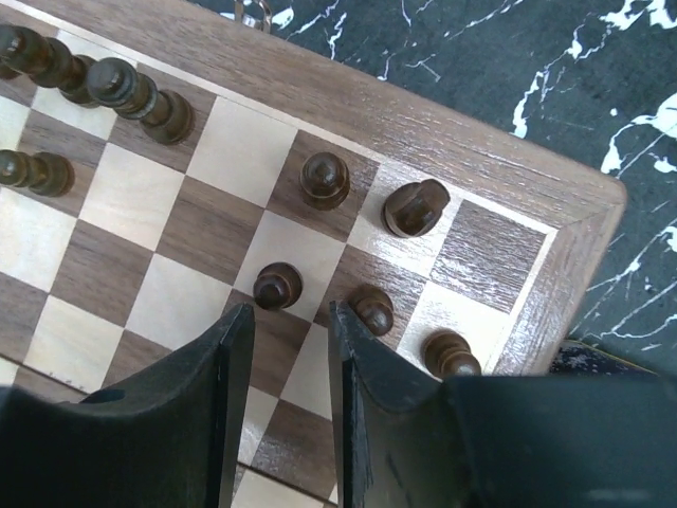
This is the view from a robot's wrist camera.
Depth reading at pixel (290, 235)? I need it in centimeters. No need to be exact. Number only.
16
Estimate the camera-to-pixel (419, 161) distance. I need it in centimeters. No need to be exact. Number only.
16
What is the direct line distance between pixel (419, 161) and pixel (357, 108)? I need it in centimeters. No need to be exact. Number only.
3
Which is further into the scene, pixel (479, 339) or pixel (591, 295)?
pixel (591, 295)
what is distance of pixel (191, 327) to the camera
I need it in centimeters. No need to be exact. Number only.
16
